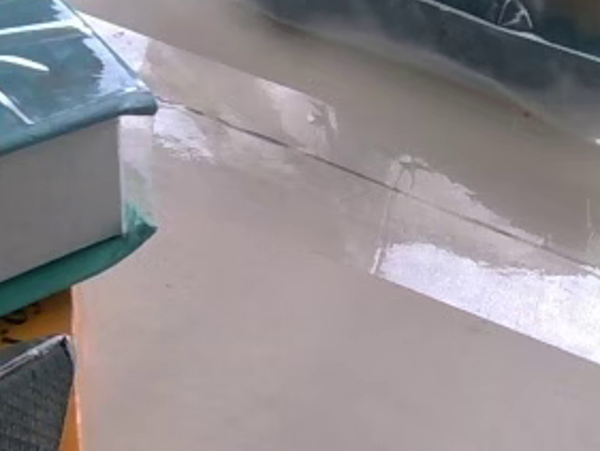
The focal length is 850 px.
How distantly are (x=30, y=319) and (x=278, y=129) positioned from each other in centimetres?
11.2

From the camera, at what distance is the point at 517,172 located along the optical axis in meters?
0.25

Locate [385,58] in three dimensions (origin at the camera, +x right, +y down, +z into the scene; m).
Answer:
(0.028, -0.054, 0.278)

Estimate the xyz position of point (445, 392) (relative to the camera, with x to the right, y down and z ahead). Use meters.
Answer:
(0.032, 0.037, 0.185)

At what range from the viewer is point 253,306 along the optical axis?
0.639 feet

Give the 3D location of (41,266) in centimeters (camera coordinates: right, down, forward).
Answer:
(-4.5, 0.7, 14.7)

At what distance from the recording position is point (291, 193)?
0.742ft

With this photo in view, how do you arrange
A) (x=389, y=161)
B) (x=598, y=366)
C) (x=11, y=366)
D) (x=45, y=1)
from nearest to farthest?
(x=11, y=366) → (x=45, y=1) → (x=598, y=366) → (x=389, y=161)

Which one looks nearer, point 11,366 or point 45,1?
point 11,366

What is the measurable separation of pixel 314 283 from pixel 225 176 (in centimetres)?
4.3

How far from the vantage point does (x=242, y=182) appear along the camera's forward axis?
22.7cm

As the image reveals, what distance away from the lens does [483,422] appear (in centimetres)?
18.0

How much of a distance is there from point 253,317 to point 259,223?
3.2cm

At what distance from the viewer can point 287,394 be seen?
0.18m

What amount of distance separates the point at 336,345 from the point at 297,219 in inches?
1.65

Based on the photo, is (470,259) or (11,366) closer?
(11,366)

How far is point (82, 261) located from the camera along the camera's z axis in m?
0.15

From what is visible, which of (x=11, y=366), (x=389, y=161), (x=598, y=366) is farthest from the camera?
(x=389, y=161)

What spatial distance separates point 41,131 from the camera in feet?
0.43

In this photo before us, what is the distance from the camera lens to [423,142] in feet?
0.82

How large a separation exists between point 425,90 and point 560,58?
44 mm

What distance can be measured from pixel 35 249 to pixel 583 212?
157 mm

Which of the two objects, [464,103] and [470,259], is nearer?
[470,259]
